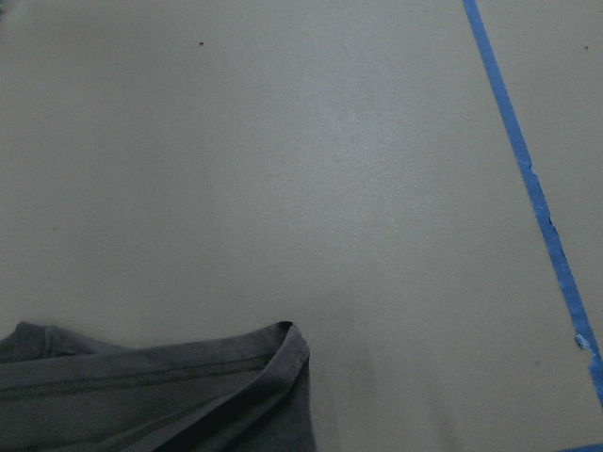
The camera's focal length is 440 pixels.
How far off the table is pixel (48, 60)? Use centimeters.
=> about 0.0 centimetres
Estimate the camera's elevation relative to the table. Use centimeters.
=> about 27.6 centimetres
